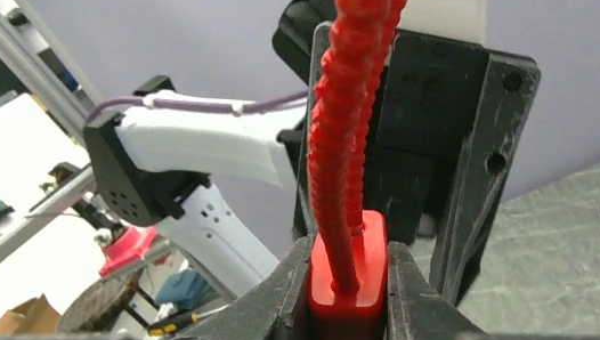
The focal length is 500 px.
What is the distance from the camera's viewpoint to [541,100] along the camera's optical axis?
714 millimetres

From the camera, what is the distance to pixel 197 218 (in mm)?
519

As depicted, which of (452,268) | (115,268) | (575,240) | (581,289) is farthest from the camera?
(115,268)

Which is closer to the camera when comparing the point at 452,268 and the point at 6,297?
the point at 452,268

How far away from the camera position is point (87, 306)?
6.228 feet

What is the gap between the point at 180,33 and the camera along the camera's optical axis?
0.760 m

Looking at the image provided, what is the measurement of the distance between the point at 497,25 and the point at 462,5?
0.541m

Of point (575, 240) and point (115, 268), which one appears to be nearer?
point (575, 240)

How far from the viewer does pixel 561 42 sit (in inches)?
26.44

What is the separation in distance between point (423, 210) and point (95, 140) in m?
0.331

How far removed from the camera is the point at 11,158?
305.5 cm

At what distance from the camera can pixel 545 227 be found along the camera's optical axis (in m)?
0.672

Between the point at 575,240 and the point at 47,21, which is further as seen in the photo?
the point at 47,21

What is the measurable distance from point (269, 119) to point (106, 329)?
1.632 m

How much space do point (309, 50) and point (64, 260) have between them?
3256 millimetres

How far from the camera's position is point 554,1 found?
0.649m

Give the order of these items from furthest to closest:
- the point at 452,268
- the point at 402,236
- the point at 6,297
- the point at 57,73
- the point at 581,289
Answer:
the point at 6,297 → the point at 57,73 → the point at 581,289 → the point at 402,236 → the point at 452,268

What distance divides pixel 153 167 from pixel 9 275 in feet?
9.588

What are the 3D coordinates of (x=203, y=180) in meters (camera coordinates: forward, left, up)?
(0.531, 0.097, -0.012)

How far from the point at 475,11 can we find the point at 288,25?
0.410 ft

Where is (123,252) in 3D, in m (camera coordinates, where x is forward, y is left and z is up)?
(1.506, 0.499, -0.240)

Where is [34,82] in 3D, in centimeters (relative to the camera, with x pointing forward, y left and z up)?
(82.6, 39.9, 13.2)

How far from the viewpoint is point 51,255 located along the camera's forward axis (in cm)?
314.9
